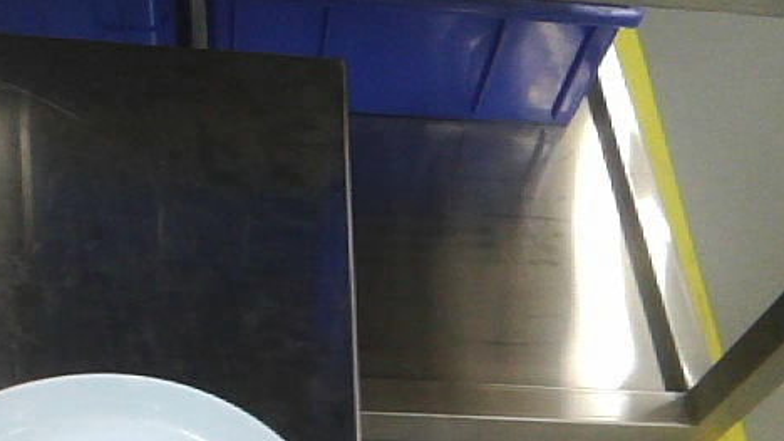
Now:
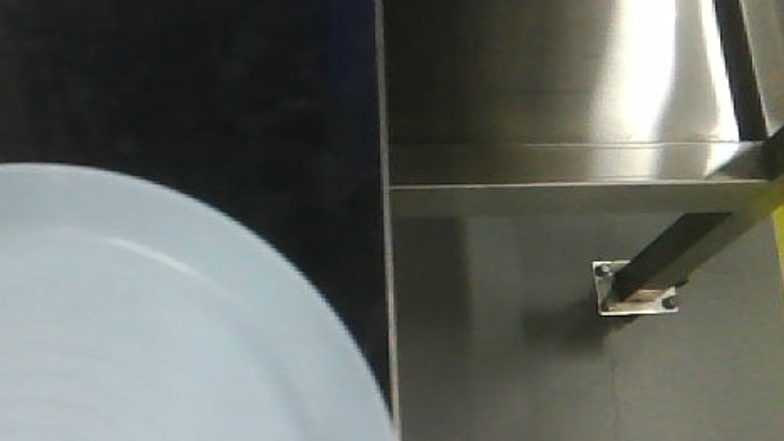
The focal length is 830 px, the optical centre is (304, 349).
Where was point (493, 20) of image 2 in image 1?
[457, 283]
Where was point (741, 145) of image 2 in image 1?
[667, 394]
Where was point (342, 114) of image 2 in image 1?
[328, 352]
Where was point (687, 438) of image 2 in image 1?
out of view
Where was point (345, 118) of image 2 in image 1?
[330, 354]
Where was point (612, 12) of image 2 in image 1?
[555, 282]
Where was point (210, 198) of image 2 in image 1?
[233, 404]
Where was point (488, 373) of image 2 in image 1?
out of view
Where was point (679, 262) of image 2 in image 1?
out of view
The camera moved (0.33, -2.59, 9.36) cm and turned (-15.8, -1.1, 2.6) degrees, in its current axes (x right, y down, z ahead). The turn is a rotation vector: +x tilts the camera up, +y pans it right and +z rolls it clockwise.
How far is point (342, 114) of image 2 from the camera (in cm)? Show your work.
Same point in image 1: (328, 352)
Lens distortion: small
Corrected for the turn = (328, 352) rotated by (15.8, 1.1, -2.6) degrees = (340, 116)
Parallax in x = 340 − 342 = -2 px, too small to triangulate
Depth by eye ≈ 24.5 cm
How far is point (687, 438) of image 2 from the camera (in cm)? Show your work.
Same point in image 1: out of view, so can't triangulate
Depth by eye ≈ 108.8 cm
